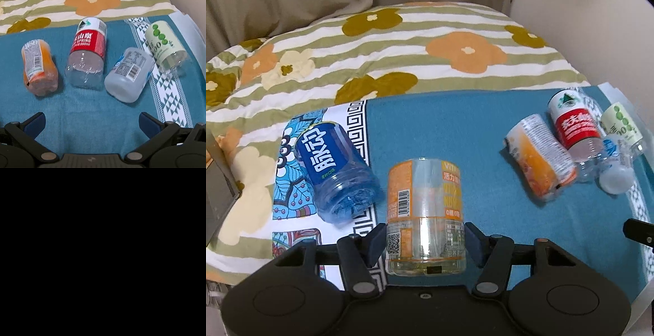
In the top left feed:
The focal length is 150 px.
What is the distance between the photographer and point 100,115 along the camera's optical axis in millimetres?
234

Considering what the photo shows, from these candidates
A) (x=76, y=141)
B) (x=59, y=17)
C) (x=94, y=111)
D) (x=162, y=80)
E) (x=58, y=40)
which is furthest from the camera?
(x=59, y=17)

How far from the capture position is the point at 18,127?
87 mm

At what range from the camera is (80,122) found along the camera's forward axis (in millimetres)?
227

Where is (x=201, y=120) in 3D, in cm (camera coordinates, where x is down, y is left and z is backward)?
(7.2, -19.6, -23.3)

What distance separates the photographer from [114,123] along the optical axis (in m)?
0.229

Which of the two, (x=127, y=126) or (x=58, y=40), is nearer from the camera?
(x=127, y=126)

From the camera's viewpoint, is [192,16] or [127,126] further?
[192,16]

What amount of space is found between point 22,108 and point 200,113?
1.106 ft

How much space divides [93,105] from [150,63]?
0.375ft

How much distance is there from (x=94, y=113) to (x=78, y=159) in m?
0.180

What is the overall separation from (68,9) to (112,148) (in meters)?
0.649

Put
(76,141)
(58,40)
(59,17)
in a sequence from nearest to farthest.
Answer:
1. (76,141)
2. (58,40)
3. (59,17)

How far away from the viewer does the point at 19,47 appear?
0.292 m

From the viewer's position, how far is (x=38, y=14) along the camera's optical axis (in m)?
0.617

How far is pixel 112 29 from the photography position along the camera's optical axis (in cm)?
32.5

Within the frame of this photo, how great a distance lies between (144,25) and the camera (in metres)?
0.337

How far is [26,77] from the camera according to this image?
201 mm

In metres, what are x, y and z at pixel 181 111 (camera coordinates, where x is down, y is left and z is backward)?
(0.052, -0.146, -0.241)

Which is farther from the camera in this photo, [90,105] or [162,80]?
[162,80]

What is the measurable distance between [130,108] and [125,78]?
6.6 centimetres

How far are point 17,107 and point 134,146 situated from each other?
8.37 inches

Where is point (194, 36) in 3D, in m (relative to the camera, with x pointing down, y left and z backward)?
(-0.113, -0.228, -0.295)
